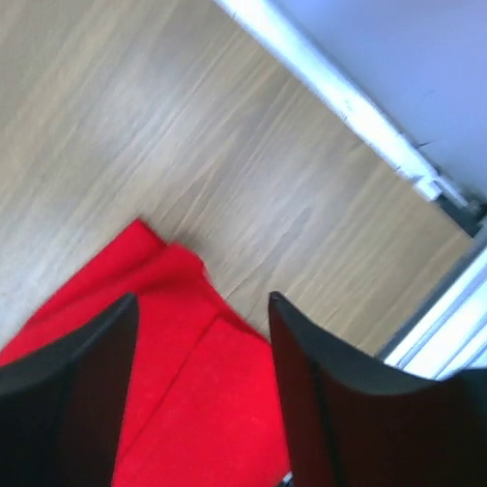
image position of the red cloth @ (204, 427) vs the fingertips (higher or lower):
lower
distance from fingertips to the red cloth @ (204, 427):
8 inches
